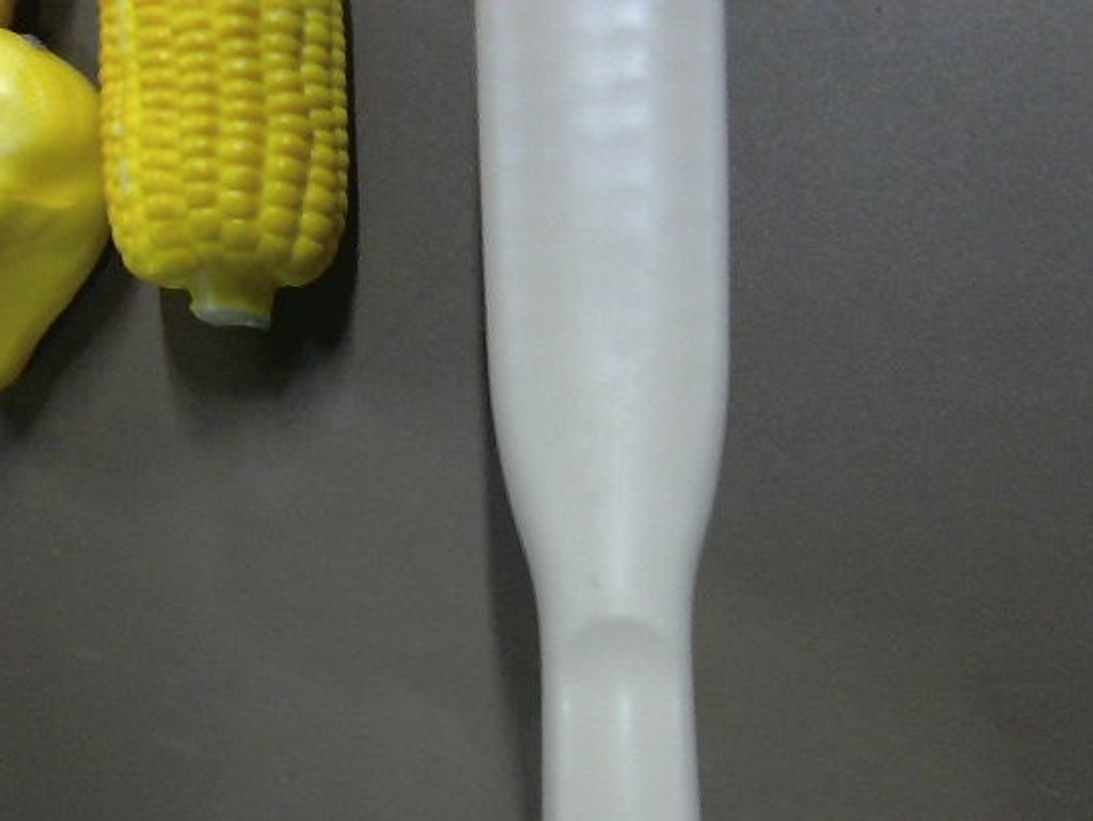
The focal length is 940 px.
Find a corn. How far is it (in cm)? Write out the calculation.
Position in the image: (228, 143)
Edges: (104, 163), (348, 163)
Span in pixels = 348 - 104 = 244 px
True span ~ 4.9 cm
Distance = focal length * true span / span in pixels = 940 * 4.9 / 244 = 18.9 cm
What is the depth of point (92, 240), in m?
0.218
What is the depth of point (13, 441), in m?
0.251
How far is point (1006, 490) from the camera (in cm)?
20.5
